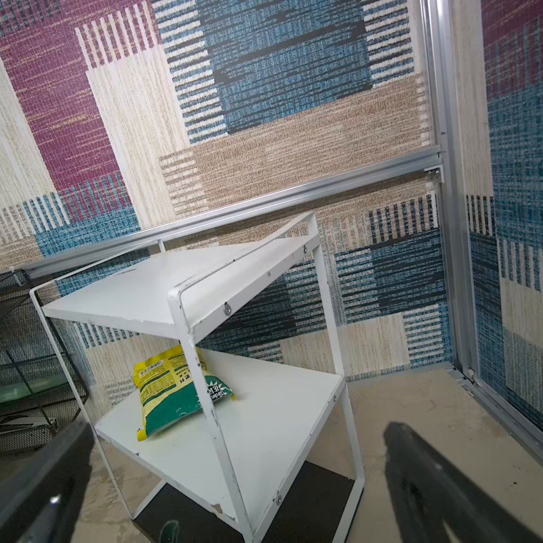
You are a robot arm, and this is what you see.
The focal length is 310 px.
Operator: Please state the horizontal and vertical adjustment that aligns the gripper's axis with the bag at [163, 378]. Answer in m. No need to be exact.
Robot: left: 0.11 and down: 0.24
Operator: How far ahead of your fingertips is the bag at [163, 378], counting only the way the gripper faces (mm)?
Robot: 268
